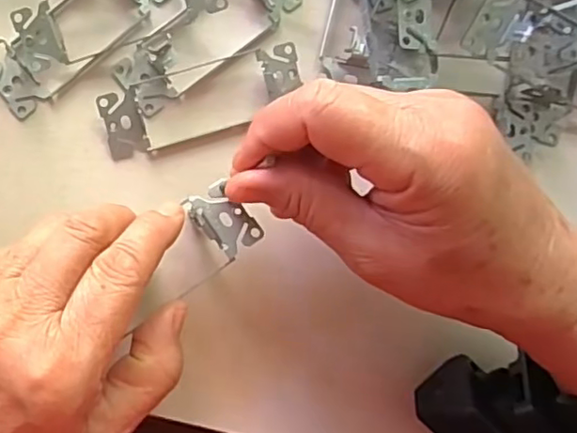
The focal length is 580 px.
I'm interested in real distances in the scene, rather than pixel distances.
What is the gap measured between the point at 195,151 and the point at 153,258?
0.261 ft

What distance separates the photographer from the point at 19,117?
27.4cm

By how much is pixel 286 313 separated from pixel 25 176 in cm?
14.9

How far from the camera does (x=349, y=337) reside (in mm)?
311

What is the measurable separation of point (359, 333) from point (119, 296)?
0.445ft

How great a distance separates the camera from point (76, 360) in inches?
8.10

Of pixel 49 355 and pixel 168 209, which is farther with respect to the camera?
pixel 168 209

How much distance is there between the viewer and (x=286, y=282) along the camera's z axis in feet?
1.003

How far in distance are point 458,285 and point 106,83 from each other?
0.608 ft

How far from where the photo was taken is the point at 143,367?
0.243 metres

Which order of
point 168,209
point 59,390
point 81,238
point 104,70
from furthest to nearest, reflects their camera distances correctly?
point 104,70 → point 168,209 → point 81,238 → point 59,390

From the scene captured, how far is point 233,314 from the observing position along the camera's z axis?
30.0 cm

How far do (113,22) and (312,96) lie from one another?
0.137 metres

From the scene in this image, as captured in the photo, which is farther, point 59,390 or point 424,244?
point 424,244

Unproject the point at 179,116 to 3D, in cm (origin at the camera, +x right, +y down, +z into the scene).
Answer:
(-5.7, -5.2, 29.5)

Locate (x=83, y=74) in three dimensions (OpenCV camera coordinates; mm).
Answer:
(-106, -74, 282)

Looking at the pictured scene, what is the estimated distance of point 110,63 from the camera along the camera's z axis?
11.26 inches

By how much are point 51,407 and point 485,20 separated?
266 millimetres

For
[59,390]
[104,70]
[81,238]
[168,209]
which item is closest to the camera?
[59,390]

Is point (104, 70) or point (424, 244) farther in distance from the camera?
point (104, 70)

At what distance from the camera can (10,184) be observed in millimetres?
273

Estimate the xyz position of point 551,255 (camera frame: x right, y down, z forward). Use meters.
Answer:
(0.089, 0.012, 0.238)

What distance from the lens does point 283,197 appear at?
23.9 cm
